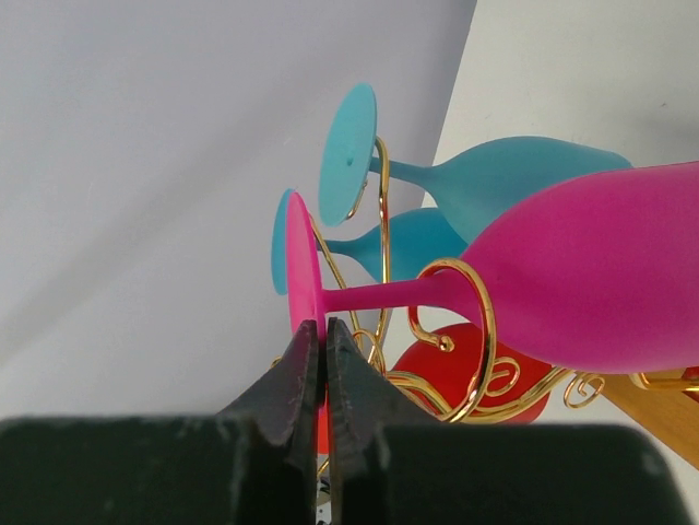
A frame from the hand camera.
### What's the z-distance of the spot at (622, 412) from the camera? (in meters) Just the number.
0.456

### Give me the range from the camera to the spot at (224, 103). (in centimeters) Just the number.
65.2

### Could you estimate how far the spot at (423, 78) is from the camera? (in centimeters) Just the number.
73.7

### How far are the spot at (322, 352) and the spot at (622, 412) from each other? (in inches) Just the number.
17.7

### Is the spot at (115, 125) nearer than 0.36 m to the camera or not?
Nope.

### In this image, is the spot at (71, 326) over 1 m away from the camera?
Nope.

